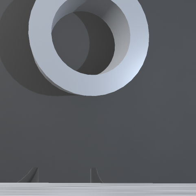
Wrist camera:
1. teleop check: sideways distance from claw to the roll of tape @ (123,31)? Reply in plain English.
Seen from the wrist camera, the roll of tape @ (123,31) is offset from the fingertips by 2.0 inches to the right.
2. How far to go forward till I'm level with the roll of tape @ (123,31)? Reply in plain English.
For the fingertips to be even with the roll of tape @ (123,31), the arm must advance 4.6 inches.
